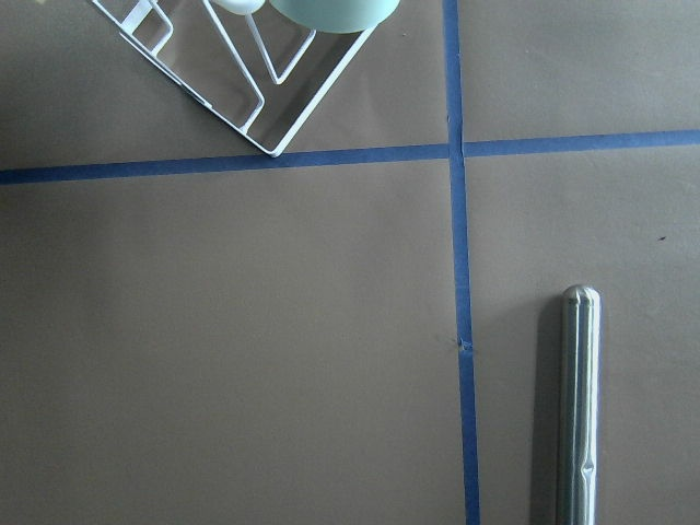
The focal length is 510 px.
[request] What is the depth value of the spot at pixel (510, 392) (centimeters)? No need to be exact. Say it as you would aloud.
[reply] Thirty-five centimetres
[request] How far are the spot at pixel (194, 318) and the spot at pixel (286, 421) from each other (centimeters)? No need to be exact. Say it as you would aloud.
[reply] Nine centimetres
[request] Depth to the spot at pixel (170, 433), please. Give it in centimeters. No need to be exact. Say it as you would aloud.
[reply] Thirty-five centimetres
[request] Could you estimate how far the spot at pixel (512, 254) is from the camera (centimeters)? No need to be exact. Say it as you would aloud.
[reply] Thirty-four centimetres
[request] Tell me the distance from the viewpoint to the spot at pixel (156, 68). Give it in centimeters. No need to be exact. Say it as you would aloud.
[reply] Thirty-four centimetres
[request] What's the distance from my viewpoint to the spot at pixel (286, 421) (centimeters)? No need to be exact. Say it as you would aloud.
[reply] Thirty-five centimetres
